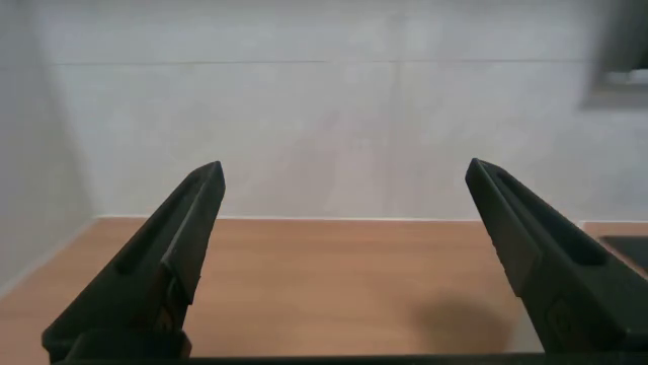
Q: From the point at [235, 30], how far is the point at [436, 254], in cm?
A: 64.8 centimeters.
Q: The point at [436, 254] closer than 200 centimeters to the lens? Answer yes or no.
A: Yes.
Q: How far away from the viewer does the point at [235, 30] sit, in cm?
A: 69.1 centimeters.
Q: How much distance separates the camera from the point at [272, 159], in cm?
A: 81.3 centimeters.
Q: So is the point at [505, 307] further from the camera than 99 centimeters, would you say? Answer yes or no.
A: No.
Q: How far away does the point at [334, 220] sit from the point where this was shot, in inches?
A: 34.0 inches.
